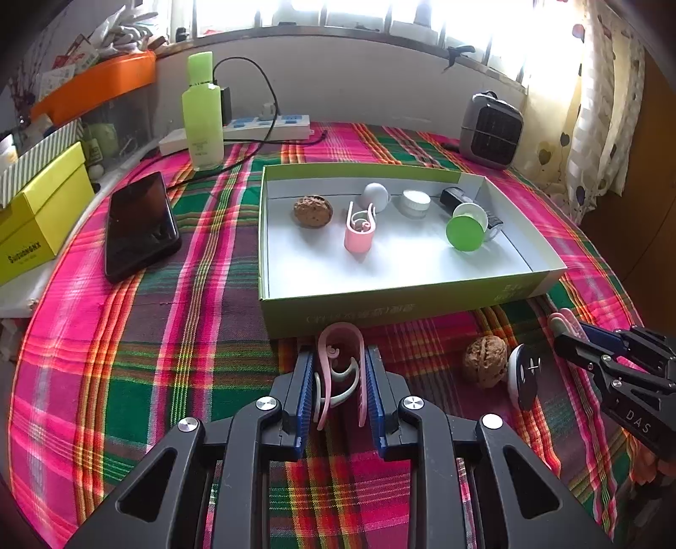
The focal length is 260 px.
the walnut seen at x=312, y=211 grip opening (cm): 3
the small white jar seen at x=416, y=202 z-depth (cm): 21
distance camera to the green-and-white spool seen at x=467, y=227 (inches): 7
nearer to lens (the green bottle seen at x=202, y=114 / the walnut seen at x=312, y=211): walnut
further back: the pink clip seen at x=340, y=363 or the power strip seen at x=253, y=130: power strip
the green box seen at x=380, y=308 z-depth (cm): 13
